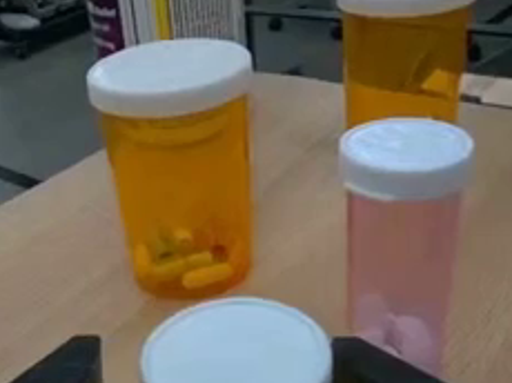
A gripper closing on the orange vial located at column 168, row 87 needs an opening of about 4cm.
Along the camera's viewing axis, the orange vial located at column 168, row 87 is 18cm out.
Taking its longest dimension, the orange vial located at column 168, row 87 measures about 7cm.
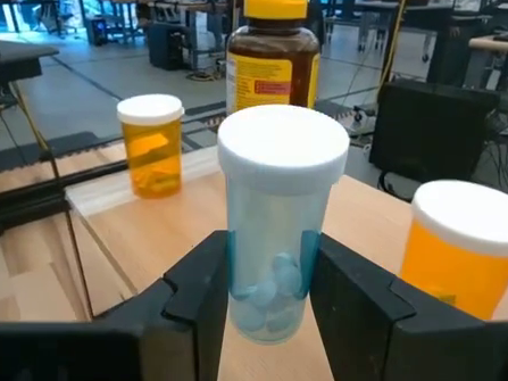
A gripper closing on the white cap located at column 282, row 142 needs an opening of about 3cm.
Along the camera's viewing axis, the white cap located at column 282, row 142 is 8cm out.
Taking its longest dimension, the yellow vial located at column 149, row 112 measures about 8cm.
